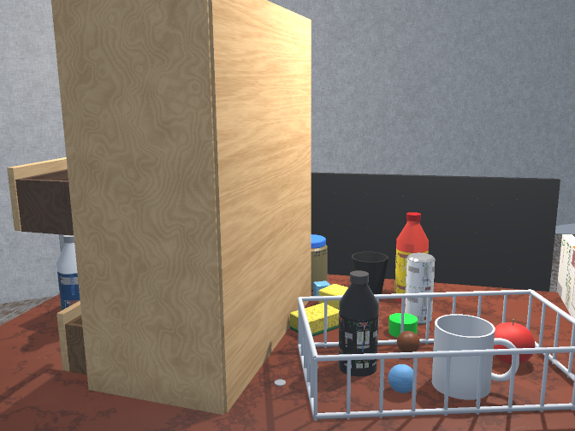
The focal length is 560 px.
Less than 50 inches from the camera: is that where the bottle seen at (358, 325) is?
Yes
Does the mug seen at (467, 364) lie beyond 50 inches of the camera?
No
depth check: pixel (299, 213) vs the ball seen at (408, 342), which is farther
Pixel (299, 213) sits farther back.
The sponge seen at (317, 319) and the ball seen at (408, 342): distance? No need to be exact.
Estimated: 7 inches.
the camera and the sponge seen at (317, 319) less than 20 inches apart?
No
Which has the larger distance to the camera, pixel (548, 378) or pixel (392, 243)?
Pixel (392, 243), it's more distant.
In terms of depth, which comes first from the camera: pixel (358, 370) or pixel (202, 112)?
Pixel (202, 112) is closer to the camera.
